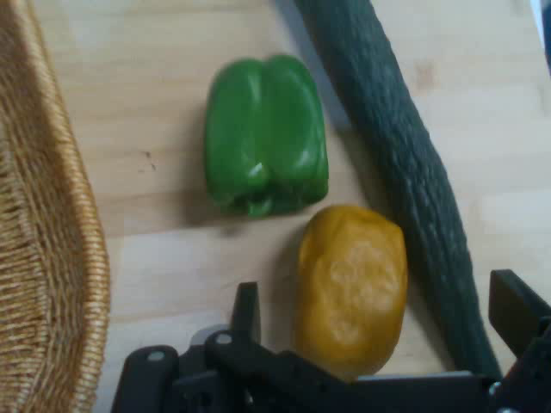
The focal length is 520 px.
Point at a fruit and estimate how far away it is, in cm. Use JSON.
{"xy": [350, 287], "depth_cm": 23.2}
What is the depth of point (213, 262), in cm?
28.4
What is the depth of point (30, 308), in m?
0.26
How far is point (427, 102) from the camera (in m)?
0.31
